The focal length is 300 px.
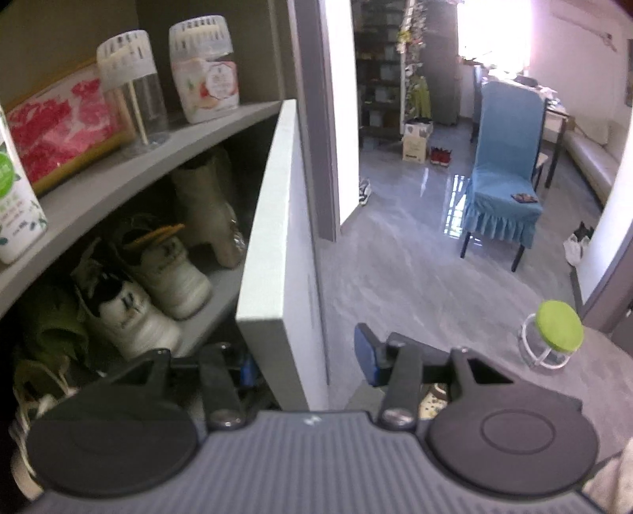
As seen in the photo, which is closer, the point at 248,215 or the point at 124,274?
the point at 124,274

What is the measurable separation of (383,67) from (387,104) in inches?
15.37

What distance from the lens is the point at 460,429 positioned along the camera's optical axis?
0.05 meters

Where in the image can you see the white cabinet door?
(276,237)

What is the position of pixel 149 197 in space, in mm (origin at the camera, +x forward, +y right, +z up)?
(455, -296, 119)

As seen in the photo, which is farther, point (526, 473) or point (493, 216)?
point (493, 216)

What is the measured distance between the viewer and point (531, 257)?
1429 mm

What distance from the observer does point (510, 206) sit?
114.8 centimetres

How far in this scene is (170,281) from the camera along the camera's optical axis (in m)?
0.38

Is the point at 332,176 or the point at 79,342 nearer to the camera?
the point at 79,342

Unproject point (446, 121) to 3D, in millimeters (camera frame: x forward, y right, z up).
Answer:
(3179, 1683, 1838)

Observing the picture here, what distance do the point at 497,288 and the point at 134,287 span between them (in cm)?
151.1

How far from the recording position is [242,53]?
0.35m

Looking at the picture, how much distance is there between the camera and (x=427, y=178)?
7.090 ft

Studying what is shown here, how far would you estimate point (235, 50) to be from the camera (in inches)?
13.87

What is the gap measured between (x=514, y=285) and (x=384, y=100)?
2115 millimetres

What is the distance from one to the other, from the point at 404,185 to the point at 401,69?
3.373 feet

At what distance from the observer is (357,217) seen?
1.82m
